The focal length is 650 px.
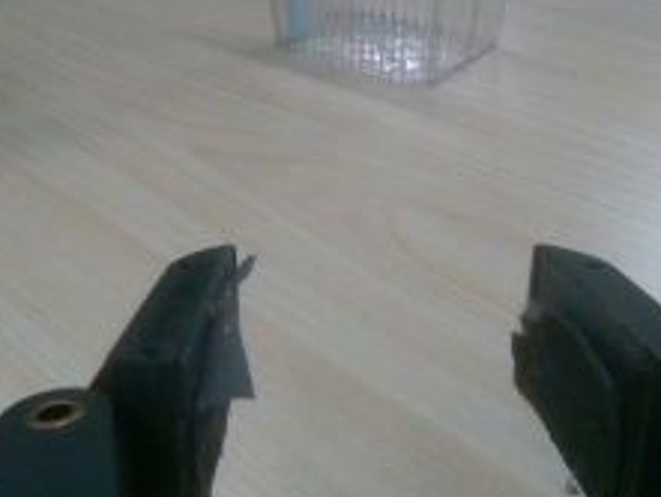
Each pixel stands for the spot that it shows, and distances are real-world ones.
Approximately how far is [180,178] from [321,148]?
0.058 m

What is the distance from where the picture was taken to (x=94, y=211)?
23.3cm

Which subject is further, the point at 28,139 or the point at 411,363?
the point at 28,139

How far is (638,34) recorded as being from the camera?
37.0cm

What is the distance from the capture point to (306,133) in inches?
10.93

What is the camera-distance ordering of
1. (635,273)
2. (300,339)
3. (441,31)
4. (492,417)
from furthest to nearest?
1. (441,31)
2. (635,273)
3. (300,339)
4. (492,417)

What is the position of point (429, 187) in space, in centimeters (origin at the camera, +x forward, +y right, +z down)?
(24.4, 3.7, -2.3)

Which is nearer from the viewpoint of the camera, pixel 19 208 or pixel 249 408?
pixel 249 408

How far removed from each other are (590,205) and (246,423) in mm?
148

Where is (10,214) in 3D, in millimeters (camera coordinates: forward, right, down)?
(232, -115, -12)

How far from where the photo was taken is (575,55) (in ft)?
1.137

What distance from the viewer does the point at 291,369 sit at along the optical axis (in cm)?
17.3

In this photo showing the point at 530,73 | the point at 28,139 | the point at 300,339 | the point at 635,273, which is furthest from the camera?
the point at 530,73

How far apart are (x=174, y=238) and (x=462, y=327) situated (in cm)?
10.0

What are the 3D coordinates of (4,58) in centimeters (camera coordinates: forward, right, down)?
(34.9, -17.6, -10.3)

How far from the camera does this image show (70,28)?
0.385m

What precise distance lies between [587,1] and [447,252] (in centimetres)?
29.2

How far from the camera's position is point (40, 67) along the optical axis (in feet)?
1.112

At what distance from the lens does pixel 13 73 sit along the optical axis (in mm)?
332

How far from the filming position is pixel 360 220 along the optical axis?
0.227m

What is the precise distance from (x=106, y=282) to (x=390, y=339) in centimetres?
9.0

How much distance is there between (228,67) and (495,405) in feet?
0.776

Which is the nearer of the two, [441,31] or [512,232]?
[512,232]
